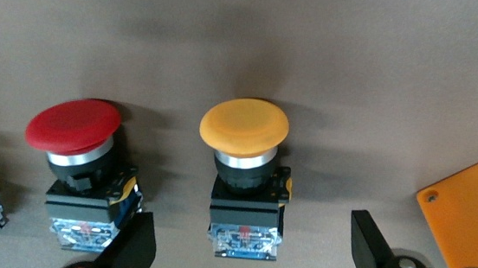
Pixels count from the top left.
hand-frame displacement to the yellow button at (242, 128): 0 cm to the left, then 5 cm up, then 2 cm back
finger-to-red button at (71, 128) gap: 9 cm
